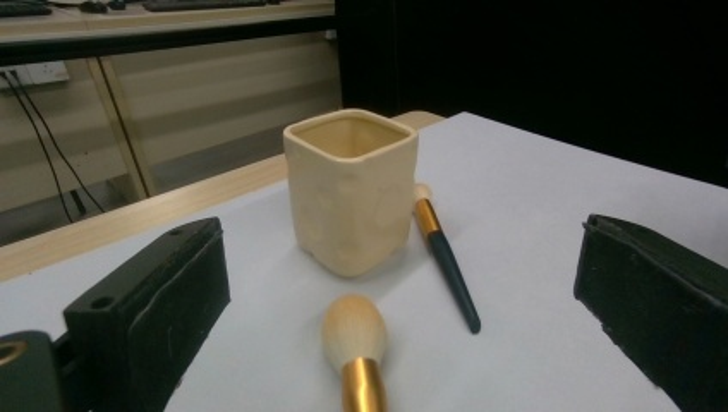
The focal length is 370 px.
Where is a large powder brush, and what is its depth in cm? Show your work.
Position in the image: (354, 330)
Endpoints: (327, 354), (384, 353)
Span in pixels = sqrt((384 - 327)**2 + (354 - 353)**2) = 57 px
True span ~ 3.3 cm
Distance = focal length * true span / span in pixels = 370 * 3.3 / 57 = 21.4 cm
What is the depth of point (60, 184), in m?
1.197
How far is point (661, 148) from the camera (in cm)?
71.6
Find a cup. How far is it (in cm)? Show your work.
Position in the image: (349, 148)
Endpoints: (351, 110), (351, 275)
Span in pixels = 275 - 110 = 165 px
True span ~ 13.5 cm
Distance = focal length * true span / span in pixels = 370 * 13.5 / 165 = 30.3 cm
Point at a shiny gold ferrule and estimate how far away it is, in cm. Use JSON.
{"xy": [426, 215], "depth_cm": 34.8}
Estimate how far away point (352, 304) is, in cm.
22.9
